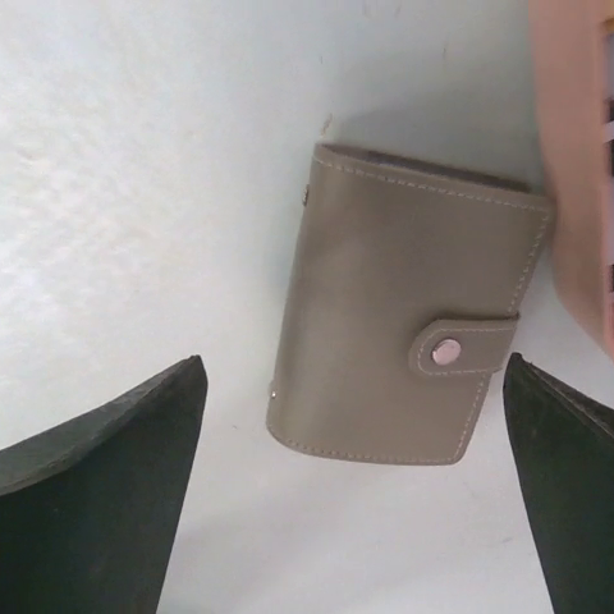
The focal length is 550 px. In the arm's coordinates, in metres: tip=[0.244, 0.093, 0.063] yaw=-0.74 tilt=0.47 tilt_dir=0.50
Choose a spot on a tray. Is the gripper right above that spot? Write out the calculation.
Tray: at (577, 243)
Where the gripper would land: (341, 328)
Offset right in the image ≈ 0.074 m
Offset up in the image ≈ 0.024 m
Image right, in the arm's axes = (cos(yaw), sin(yaw)) = (cos(-0.74), sin(-0.74)) = (0.738, -0.674)
Image up, in the arm's axes = (-sin(yaw), cos(yaw)) = (0.674, 0.738)
Move = offset right × image right + offset up × image up = 0.074 × (0.738, -0.674) + 0.024 × (0.674, 0.738) = (0.071, -0.032) m
New position = tip + move = (0.244, 0.093) + (0.071, -0.032) = (0.315, 0.061) m
Length of the move = √(0.071² + (-0.032)²) = 0.078 m
Lined up (within 0.02 m)? 0.078 ≥ 0.02, so no
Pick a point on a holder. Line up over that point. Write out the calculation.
Holder: at (407, 339)
Where the gripper would land: (341, 328)
Offset right in the image ≈ 0.021 m
Offset up in the image ≈ -0.005 m
Image right, in the arm's axes = (cos(yaw), sin(yaw)) = (cos(-0.74), sin(-0.74)) = (0.738, -0.674)
Image up, in the arm's axes = (-sin(yaw), cos(yaw)) = (0.674, 0.738)
Move = offset right × image right + offset up × image up = 0.021 × (0.738, -0.674) + (-0.005) × (0.674, 0.738) = (0.012, -0.018) m
New position = tip + move = (0.244, 0.093) + (0.012, -0.018) = (0.256, 0.075) m
Length of the move = √(0.012² + (-0.018)²) = 0.022 m
Lined up before moving (within 0.02 m)? 0.022 ≥ 0.02, so no
